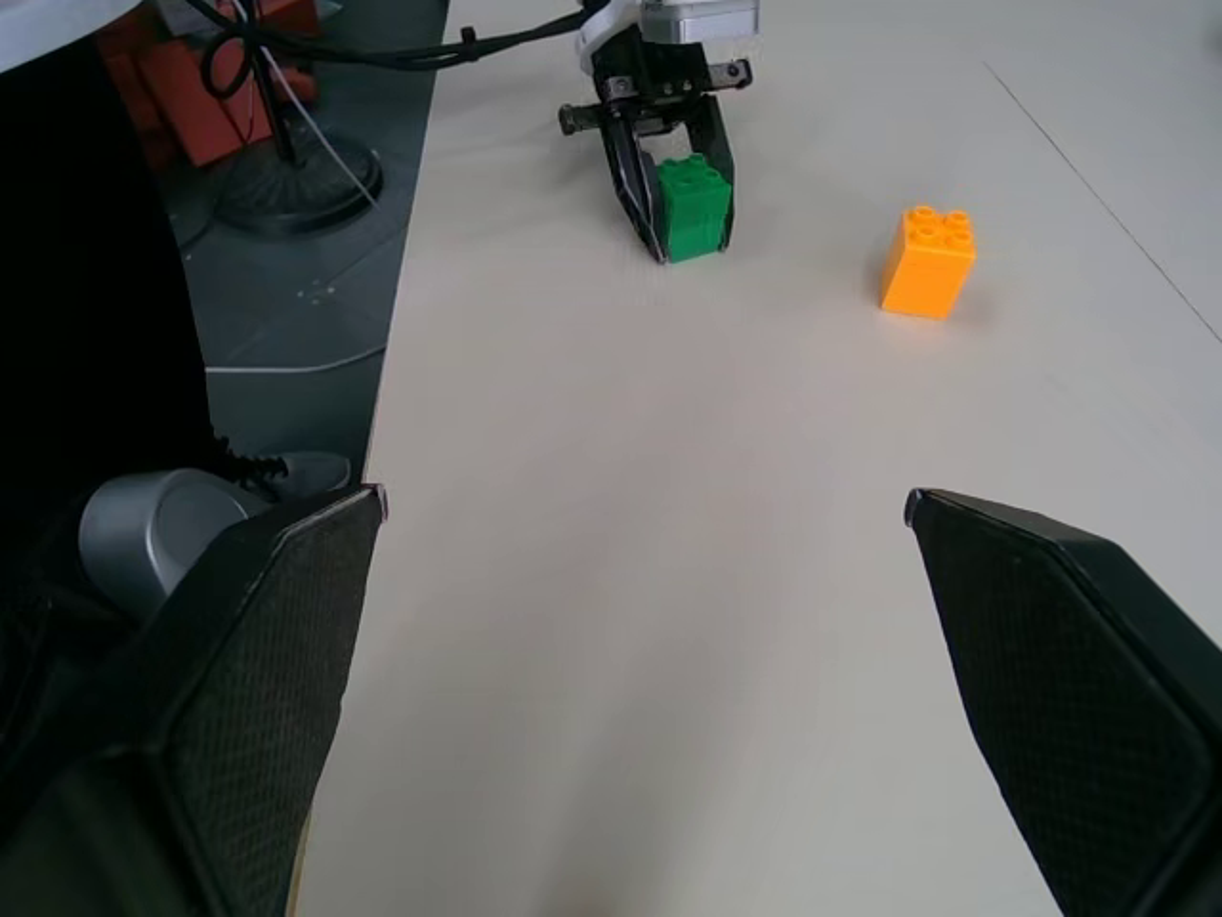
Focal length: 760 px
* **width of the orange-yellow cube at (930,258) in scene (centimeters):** 3.4
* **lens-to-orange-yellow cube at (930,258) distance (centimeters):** 32.5
